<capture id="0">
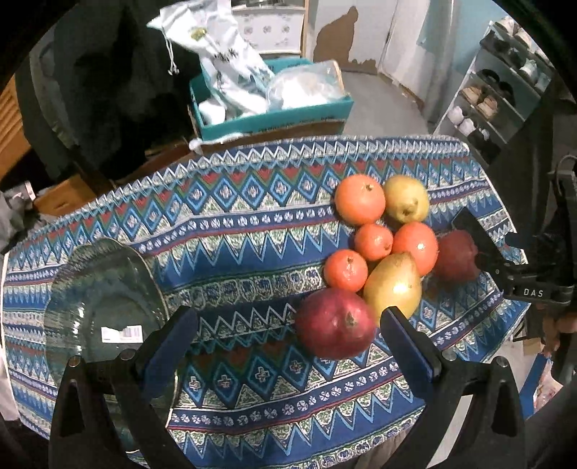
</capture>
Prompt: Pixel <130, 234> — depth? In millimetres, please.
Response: 241

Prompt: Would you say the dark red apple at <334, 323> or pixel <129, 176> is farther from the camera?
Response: pixel <129, 176>

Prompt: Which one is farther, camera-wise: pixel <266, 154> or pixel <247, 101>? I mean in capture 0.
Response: pixel <247, 101>

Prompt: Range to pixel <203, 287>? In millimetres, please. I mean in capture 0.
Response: 207

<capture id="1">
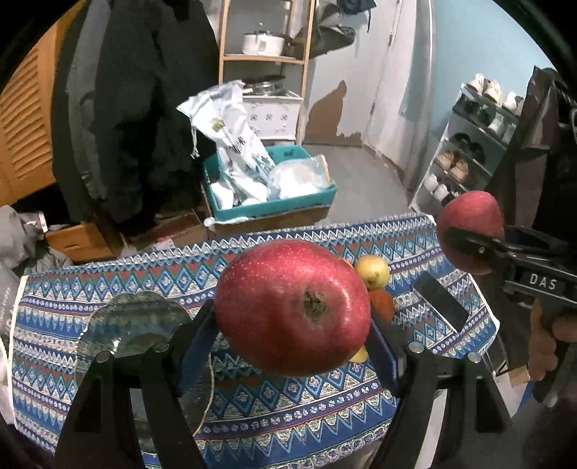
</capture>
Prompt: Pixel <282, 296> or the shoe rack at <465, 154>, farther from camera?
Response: shoe rack at <465, 154>

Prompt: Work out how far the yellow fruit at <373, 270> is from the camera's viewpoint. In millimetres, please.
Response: 358

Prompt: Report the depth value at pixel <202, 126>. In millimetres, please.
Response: 429

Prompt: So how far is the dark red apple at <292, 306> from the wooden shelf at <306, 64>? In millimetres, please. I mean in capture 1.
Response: 814

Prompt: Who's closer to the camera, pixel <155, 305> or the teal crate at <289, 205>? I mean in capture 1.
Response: pixel <155, 305>

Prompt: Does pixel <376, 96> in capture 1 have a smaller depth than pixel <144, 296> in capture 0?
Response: No

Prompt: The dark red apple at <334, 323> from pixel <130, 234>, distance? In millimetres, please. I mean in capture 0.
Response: 269

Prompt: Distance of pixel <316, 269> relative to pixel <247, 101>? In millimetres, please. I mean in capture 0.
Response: 389

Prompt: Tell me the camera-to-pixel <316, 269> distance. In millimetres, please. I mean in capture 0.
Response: 246

